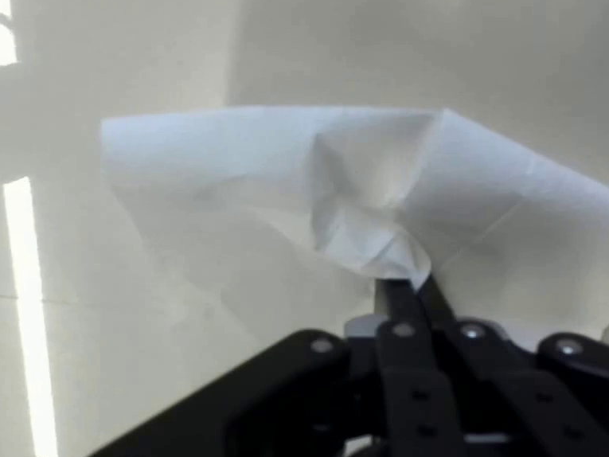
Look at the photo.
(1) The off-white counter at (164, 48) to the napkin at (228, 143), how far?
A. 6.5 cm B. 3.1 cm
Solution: B
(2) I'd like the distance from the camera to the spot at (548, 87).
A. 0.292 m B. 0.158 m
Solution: B
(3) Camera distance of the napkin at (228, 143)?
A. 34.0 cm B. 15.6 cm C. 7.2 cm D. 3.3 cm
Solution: B
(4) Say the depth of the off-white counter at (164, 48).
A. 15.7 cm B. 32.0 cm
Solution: A
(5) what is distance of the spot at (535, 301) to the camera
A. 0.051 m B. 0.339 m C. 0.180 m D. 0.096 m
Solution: C
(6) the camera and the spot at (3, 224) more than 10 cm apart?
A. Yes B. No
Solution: A
